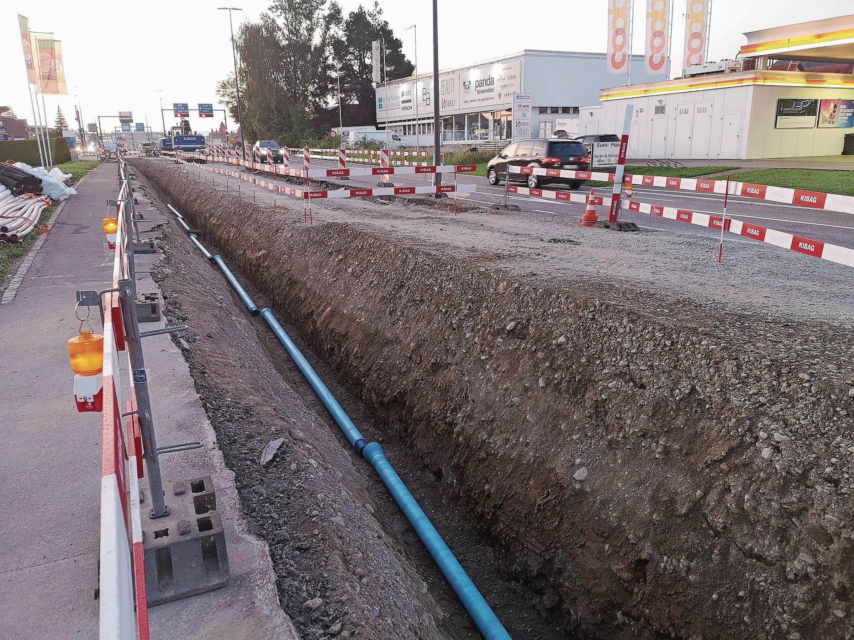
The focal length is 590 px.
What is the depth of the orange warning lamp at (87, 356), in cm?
289.6
